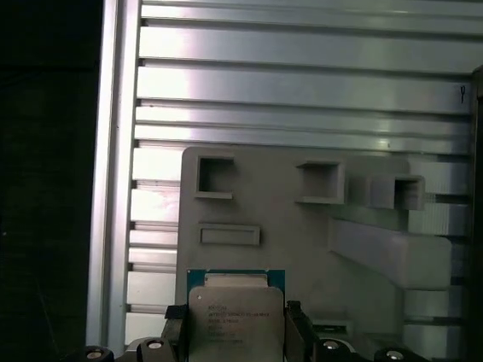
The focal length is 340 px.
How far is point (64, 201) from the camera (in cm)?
116.7
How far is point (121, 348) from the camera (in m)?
0.32
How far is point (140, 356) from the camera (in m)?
0.10
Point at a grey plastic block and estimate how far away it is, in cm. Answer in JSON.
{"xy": [415, 261], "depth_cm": 18.0}
